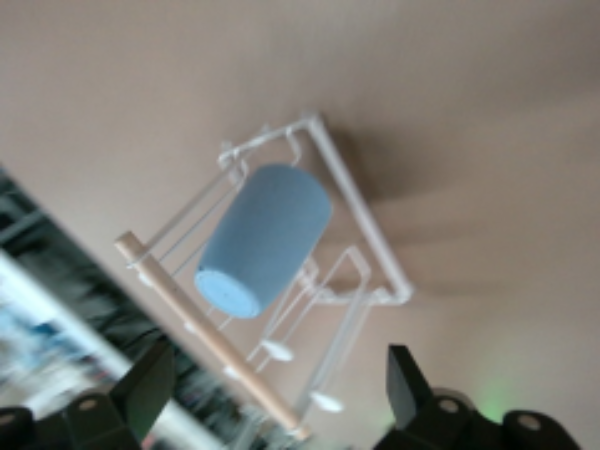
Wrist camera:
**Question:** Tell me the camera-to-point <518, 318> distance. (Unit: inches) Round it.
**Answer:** 14 in.

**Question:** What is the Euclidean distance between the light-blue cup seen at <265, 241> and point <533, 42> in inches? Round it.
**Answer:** 8 in.

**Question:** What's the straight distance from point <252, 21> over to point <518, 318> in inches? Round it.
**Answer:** 14 in.

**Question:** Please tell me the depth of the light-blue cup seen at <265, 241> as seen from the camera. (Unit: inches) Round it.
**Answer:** 9 in.

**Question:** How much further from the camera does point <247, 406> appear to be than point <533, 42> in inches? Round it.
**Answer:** 32 in.

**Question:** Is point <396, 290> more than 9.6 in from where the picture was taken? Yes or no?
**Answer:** Yes.

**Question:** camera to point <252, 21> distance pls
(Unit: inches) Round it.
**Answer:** 11 in.

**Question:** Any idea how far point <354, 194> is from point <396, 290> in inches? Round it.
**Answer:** 5 in.

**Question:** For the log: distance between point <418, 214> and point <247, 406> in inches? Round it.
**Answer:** 35 in.

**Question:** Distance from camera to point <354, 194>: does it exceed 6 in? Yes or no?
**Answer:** Yes.

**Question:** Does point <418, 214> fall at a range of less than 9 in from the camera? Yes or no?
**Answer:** No.

